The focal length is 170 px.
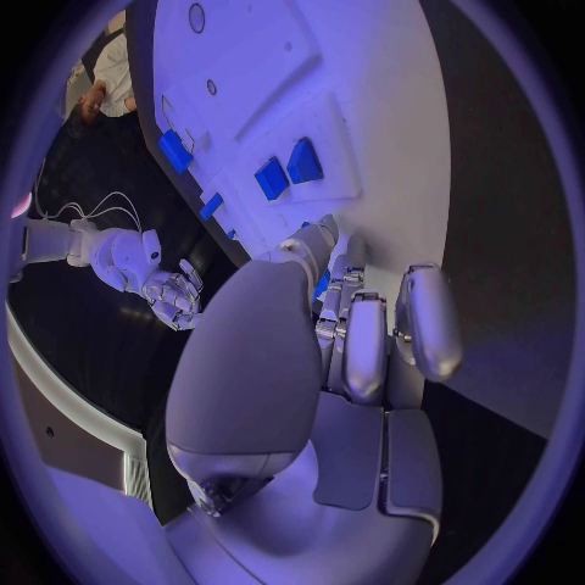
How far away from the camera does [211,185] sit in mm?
224

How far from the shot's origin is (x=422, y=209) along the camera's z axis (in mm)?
77

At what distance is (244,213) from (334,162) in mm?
176

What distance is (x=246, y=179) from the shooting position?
172mm

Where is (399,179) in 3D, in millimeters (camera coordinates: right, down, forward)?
(59, -52, 76)

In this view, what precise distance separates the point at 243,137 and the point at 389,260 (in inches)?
6.24

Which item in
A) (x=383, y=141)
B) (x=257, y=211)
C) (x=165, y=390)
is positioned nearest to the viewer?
(x=383, y=141)

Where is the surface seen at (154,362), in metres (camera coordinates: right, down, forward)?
(-1.061, 0.417, 0.941)

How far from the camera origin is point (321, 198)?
0.12m

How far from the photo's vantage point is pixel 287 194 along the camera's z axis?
0.451 feet

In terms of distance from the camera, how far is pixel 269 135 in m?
0.10

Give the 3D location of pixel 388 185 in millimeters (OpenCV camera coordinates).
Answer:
(56, -52, 83)

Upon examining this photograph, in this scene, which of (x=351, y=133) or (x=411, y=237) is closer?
(x=351, y=133)

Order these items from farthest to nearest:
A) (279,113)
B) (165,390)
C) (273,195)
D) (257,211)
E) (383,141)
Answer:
(165,390) > (257,211) > (273,195) > (279,113) > (383,141)

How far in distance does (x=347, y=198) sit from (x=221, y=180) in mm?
185

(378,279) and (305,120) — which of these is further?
(378,279)

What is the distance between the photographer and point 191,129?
0.13 metres

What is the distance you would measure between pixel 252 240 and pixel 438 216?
0.28 meters

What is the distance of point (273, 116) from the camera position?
0.305ft

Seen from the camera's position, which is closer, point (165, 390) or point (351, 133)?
point (351, 133)

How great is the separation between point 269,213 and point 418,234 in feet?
0.53

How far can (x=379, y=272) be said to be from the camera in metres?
0.14

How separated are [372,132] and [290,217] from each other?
0.376 feet
